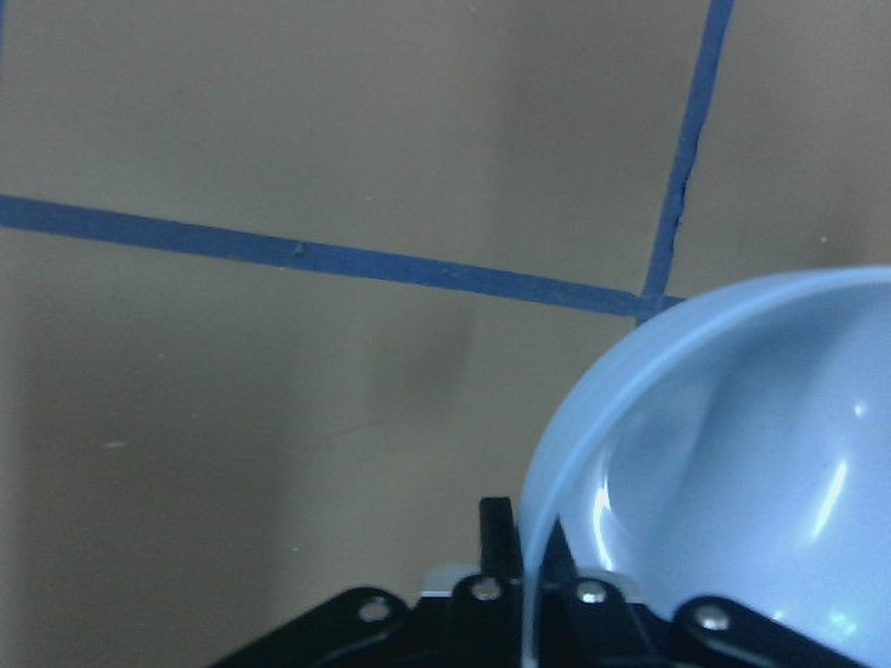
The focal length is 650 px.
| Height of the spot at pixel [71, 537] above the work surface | 0 mm. |
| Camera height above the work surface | 239 mm. |
